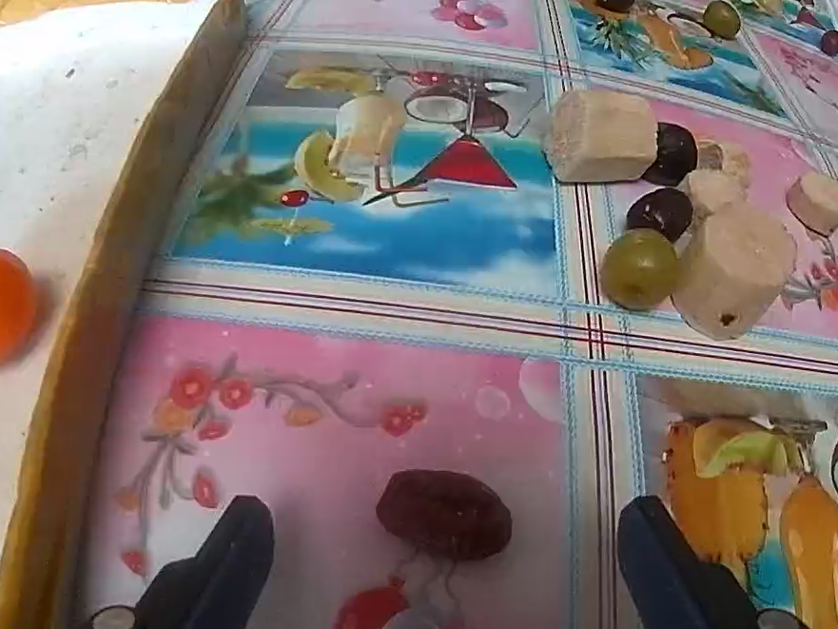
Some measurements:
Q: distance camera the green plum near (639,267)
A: 0.162 m
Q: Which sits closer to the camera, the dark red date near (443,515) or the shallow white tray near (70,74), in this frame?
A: the dark red date
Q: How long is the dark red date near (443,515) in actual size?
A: 0.032 m
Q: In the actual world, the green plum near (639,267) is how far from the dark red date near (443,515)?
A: 0.089 m
